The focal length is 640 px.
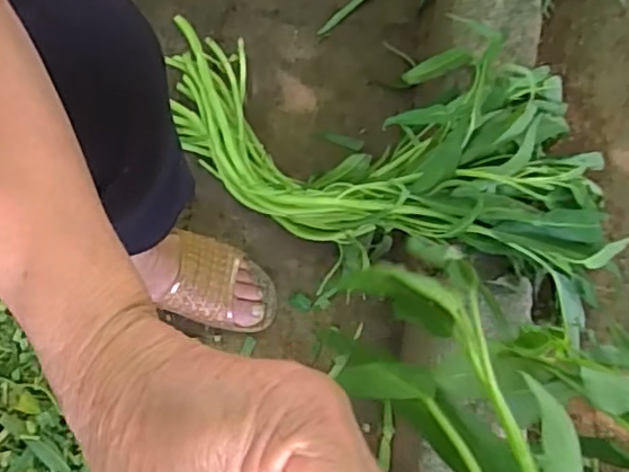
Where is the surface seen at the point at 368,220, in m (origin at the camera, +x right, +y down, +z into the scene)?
(0.056, -0.016, 0.689)

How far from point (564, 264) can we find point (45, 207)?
0.552 metres

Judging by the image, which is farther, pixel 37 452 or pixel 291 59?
pixel 291 59

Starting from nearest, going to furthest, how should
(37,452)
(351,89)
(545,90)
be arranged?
(37,452) < (545,90) < (351,89)

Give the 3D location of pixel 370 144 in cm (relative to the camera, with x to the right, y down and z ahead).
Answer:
(6.9, -11.3, 82.4)

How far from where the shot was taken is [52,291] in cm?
19.3

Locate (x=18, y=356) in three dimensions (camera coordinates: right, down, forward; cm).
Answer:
(-32.2, 13.1, 66.6)

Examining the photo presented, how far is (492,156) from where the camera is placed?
25.92 inches

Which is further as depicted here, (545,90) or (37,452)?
(545,90)

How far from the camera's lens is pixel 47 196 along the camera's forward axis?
0.196 metres

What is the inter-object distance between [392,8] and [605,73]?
0.958ft

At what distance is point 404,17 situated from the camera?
0.932 metres

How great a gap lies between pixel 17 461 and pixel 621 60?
34.48 inches

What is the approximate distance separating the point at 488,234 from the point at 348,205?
143 millimetres

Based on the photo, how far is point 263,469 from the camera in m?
0.170

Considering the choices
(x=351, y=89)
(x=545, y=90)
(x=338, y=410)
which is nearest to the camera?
(x=338, y=410)

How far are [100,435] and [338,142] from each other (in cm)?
66.8

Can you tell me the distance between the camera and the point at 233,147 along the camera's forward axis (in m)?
0.745

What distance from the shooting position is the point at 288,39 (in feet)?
2.899

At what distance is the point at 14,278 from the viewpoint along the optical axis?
0.196 meters

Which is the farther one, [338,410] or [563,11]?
[563,11]

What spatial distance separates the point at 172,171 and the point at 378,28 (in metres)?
0.572

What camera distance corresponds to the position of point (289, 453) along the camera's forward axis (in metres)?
0.170
